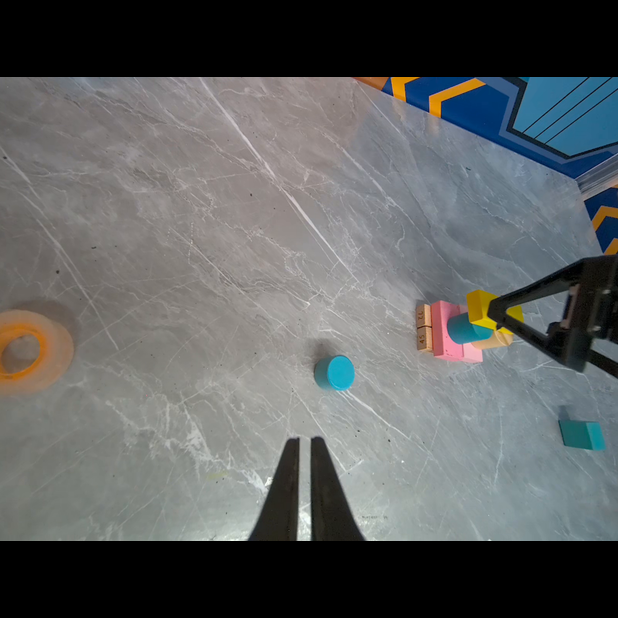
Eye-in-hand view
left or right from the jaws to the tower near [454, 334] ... right
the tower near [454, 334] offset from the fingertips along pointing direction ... 0.174 meters
